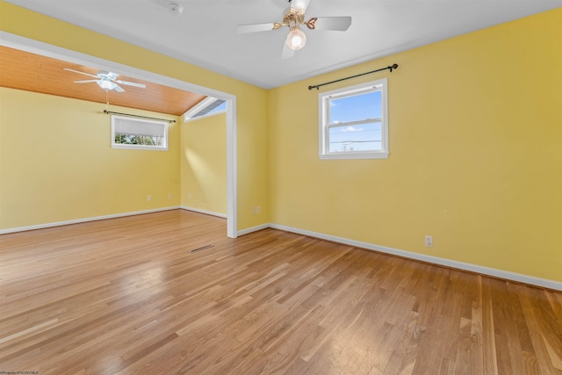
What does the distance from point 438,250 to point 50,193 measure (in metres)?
6.76

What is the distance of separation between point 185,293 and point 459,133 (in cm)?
336

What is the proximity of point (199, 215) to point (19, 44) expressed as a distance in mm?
4164

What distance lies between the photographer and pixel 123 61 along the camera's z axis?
2588mm

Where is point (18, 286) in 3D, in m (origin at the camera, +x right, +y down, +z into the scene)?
(-2.59, 0.98, 2.23)

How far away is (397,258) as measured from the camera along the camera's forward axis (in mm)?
2924

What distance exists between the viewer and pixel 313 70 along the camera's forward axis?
11.4 ft

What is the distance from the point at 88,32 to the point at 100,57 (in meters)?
0.25

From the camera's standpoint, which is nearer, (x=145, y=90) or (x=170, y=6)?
(x=170, y=6)

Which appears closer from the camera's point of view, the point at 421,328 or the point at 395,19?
the point at 421,328

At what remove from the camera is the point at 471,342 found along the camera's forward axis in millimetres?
1523

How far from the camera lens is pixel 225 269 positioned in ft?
8.68

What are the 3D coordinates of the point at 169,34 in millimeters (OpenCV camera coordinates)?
(-1232, -1695, 2502)

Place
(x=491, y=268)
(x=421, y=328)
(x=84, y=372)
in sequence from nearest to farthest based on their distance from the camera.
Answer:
(x=84, y=372), (x=421, y=328), (x=491, y=268)

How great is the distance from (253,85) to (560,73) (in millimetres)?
3781

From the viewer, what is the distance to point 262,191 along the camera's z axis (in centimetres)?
440

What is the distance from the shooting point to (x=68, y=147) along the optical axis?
4684mm

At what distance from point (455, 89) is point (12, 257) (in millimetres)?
5868

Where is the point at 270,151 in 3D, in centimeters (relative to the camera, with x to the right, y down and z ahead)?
(-22, -71, 443)

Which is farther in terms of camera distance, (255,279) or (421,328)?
(255,279)

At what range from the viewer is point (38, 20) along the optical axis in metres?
2.12

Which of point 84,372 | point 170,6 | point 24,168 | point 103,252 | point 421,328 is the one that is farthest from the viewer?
point 24,168

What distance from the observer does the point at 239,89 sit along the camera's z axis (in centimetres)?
388
